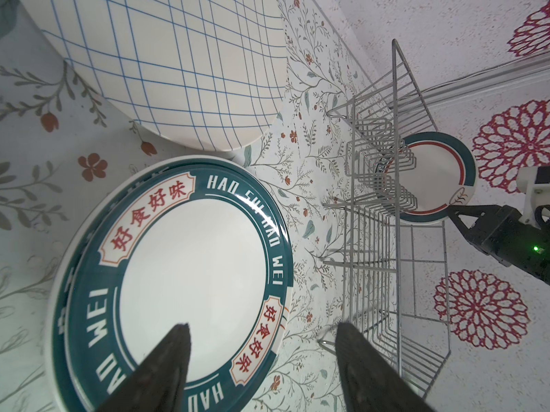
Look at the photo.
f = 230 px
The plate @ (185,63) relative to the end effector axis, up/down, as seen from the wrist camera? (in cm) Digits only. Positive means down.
-9.9
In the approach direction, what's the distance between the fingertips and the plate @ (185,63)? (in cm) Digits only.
16.4
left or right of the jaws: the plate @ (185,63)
left
